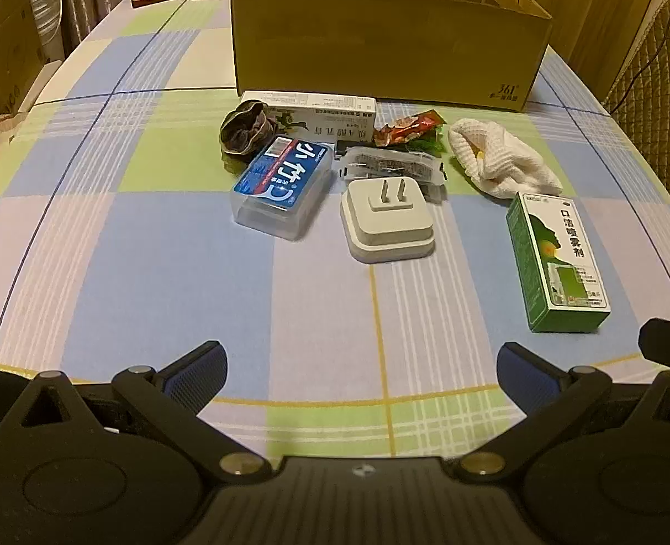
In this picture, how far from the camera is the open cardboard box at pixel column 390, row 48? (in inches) Approximately 14.6 in.
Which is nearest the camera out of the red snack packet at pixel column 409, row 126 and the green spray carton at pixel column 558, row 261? The green spray carton.
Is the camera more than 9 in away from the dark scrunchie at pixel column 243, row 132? Yes.
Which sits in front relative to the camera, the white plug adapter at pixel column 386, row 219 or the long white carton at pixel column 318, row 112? The white plug adapter.
